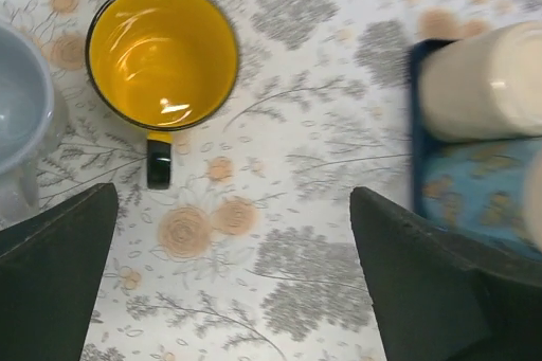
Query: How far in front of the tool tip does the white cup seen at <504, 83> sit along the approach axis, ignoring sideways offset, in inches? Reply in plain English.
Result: The along-axis distance from the fingertips to the white cup seen at <504, 83> works out to 5.2 inches.
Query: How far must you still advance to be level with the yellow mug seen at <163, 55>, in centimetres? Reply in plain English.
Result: Along the gripper's pointing direction, the yellow mug seen at <163, 55> lies ahead of the fingertips by 17.0 centimetres.
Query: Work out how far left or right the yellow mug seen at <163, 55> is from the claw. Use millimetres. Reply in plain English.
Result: The left/right displacement of the yellow mug seen at <163, 55> relative to the tool tip is 55 millimetres left.
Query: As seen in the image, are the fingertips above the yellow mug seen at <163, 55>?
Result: No.
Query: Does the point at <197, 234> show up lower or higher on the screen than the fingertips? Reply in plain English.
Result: The point at <197, 234> is lower in the photo.
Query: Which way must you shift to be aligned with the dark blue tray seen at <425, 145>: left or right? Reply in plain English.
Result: Relative to my fingers, the dark blue tray seen at <425, 145> is on my right.
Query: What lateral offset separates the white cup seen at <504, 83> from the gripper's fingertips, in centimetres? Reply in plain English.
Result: The horizontal offset in the image from the tool tip to the white cup seen at <504, 83> is 18.4 centimetres right.
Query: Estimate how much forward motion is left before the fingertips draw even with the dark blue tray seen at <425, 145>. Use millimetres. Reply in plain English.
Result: Projected onto the approach axis, the distance from the fingertips to the dark blue tray seen at <425, 145> comes to 150 millimetres.
